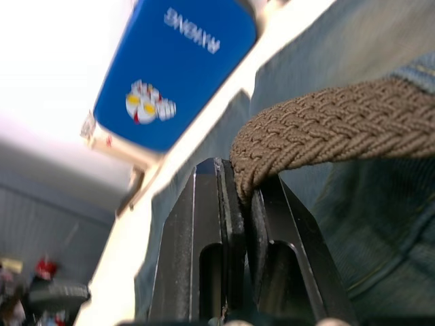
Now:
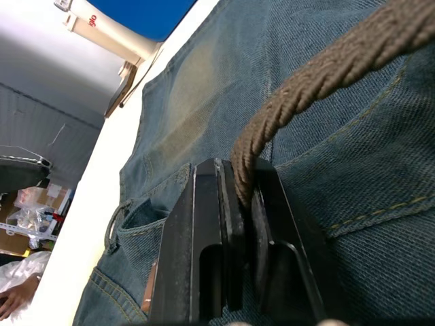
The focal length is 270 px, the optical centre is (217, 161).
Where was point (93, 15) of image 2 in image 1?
[109, 139]
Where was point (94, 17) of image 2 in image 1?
[110, 140]
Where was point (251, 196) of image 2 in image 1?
on the gripper
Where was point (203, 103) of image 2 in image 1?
hidden
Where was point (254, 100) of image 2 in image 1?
hidden
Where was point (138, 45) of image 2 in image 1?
[146, 156]
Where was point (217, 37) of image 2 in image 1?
hidden
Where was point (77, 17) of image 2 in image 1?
[95, 139]
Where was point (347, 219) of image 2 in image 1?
on the gripper
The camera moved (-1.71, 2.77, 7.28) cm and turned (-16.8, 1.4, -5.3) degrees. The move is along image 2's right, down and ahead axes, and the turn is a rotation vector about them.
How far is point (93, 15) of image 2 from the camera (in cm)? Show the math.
Same point in image 1: (109, 139)
Lens distortion: small
With the camera's turn undone = (109, 139) rotated by (16.8, -1.4, 5.3) degrees = (99, 43)
Disparity in y = 43 - 15 = 28 px
Pixels from centre = 43 - 161 = -118 px
Depth = (focal length * move down - pixels from centre * move ahead) / disparity = (270 * 2.77 - (-118) * 7.28) / 28 = (747.9 - (-859.04)) / 28 = 1606.94 / 28 = 57.4 cm
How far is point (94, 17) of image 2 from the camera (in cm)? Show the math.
Same point in image 1: (110, 140)
Lens distortion: small
With the camera's turn undone = (110, 140) rotated by (16.8, -1.4, 5.3) degrees = (100, 44)
Disparity in y = 44 - 17 = 27 px
Pixels from centre = 44 - 161 = -117 px
Depth = (focal length * move down - pixels from centre * move ahead) / disparity = (270 * 2.77 - (-117) * 7.28) / 27 = (747.9 - (-851.76)) / 27 = 1599.66 / 27 = 59.2 cm
